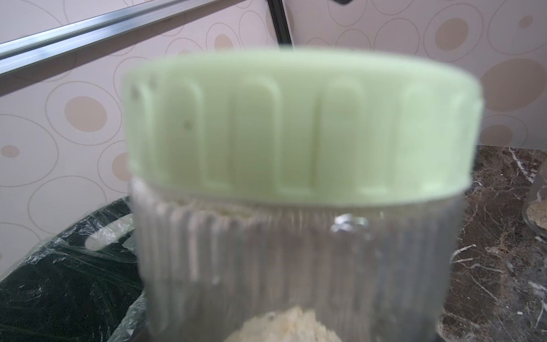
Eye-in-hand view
In the actual world, the point at (85, 286) is how far from the point at (59, 178)?
[A] 24.5 centimetres
[B] 39.9 centimetres
[A]
Which one is closer to the lens, the point at (85, 286) or the point at (124, 27), in this image?
[A] the point at (124, 27)
[B] the point at (85, 286)
[B]
How much farther away does the point at (321, 28) sit than the point at (58, 274)?
[A] 66.9 centimetres
[B] 21.9 centimetres
[C] 38.3 centimetres
[D] 116.9 centimetres
[C]
Estimate depth: the point at (413, 37).
[A] 50.9 centimetres
[B] 13.5 centimetres
[C] 21.0 centimetres
[D] 32.7 centimetres
[A]
How far is the point at (413, 37) away from the point at (58, 274)?
[A] 135.5 centimetres
[B] 72.9 centimetres
[B]
